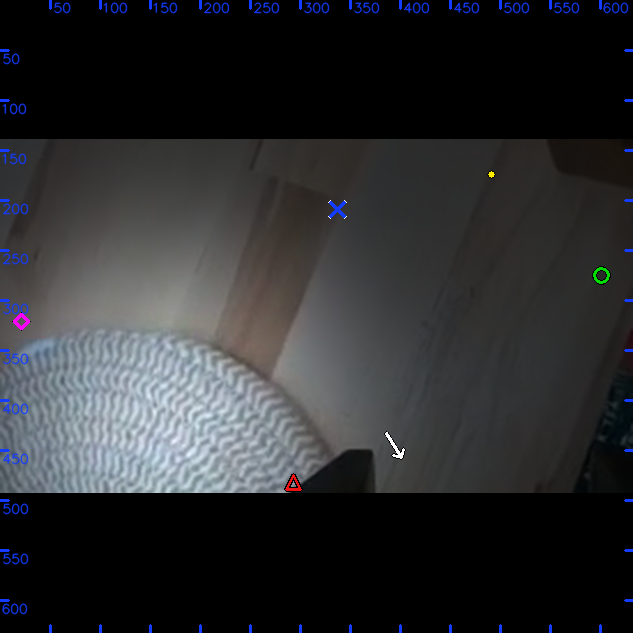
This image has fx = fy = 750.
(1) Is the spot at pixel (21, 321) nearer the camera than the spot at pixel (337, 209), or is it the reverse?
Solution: spot at pixel (337, 209)
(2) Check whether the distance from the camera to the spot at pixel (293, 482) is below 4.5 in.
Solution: no
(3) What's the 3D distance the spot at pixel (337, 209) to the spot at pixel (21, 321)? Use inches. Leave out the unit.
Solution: 5.3
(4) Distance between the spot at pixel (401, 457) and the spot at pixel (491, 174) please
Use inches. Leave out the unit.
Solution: 3.7
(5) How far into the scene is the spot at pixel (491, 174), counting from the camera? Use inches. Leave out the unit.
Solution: 9.2
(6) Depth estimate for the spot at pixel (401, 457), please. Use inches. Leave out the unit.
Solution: 9.1
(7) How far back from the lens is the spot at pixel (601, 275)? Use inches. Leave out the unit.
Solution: 8.4
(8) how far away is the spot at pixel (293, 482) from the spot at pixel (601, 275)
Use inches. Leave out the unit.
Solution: 4.5
